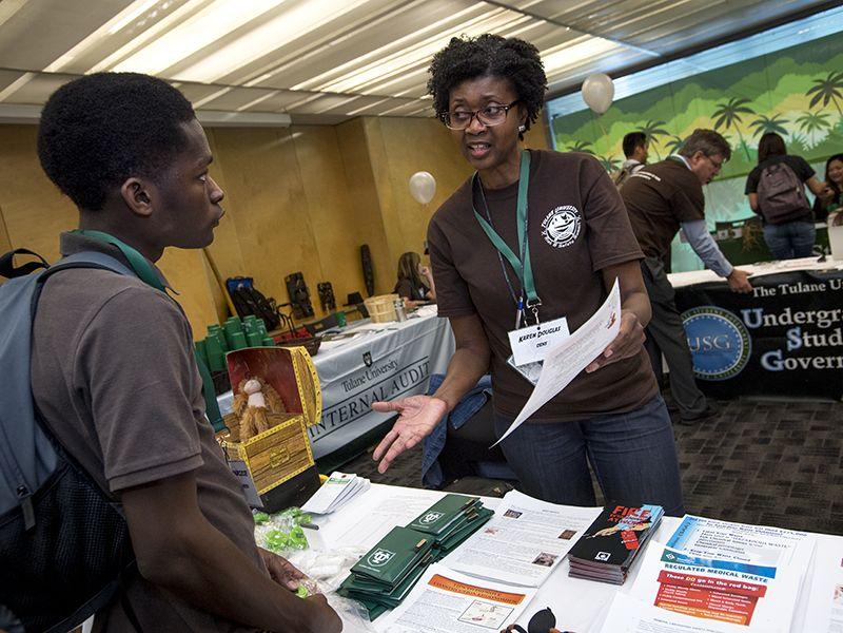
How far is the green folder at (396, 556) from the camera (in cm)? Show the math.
Endpoints: (351, 571), (432, 540)
Actual size ≈ 18.6 cm
Size in the image = √((432 − 351)² + (571 − 540)²) = 87 px
Focal length ≈ 630 px
Distance = focal length × actual size ÷ size in the image = 630 × 18.6 ÷ 87 = 134.7 cm
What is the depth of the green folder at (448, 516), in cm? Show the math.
Endpoints: (408, 526), (482, 502)
Actual size ≈ 18.3 cm
Size in the image = √((482 − 408)² + (526 − 502)²) = 78 px
Distance = focal length × actual size ÷ size in the image = 630 × 18.3 ÷ 78 = 147.8 cm
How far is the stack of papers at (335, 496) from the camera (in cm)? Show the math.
Endpoints: (304, 512), (357, 475)
Actual size ≈ 18.9 cm
Size in the image = √((357 − 304)² + (512 − 475)²) = 65 px
Distance = focal length × actual size ÷ size in the image = 630 × 18.9 ÷ 65 = 183.2 cm
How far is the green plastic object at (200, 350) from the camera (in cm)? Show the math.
Endpoints: (202, 339), (205, 365)
Actual size ≈ 16.0 cm
Size in the image = √((205 − 202)² + (365 − 339)²) = 26 px
Distance = focal length × actual size ÷ size in the image = 630 × 16.0 ÷ 26 = 387.7 cm
